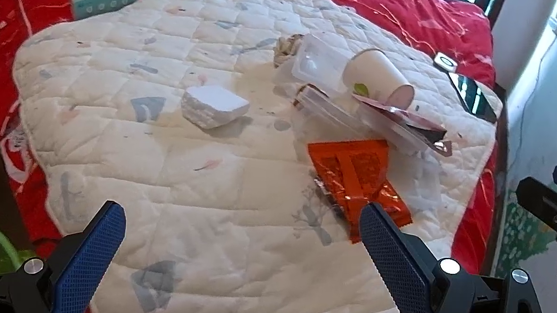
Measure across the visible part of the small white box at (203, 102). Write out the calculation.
Actual span ≈ 6.3 cm
Endpoints: (184, 91), (234, 120)
Apparent span = √((234 - 184)² + (120 - 91)²) = 58 px
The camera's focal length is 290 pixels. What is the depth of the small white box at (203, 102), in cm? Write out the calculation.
Distance = focal length · actual span / apparent span = 290 · 6.3 / 58 = 31.5 cm
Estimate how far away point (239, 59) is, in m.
0.453
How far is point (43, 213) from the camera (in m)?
0.289
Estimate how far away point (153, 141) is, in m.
0.289
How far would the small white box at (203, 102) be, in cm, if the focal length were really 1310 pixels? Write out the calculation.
Distance = focal length · actual span / apparent span = 1310 · 6.3 / 58 = 142.3 cm
